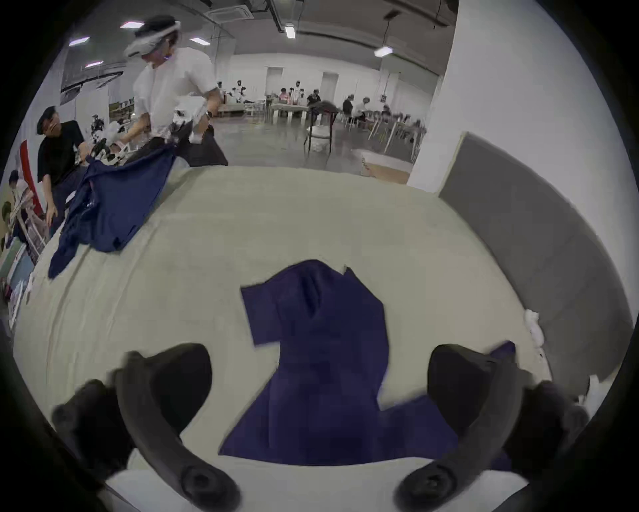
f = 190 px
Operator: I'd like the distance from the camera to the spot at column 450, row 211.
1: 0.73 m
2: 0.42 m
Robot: 1
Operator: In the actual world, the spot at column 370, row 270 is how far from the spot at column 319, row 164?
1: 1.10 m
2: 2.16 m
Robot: 2
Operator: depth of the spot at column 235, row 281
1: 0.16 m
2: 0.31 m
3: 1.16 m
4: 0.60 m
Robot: 2
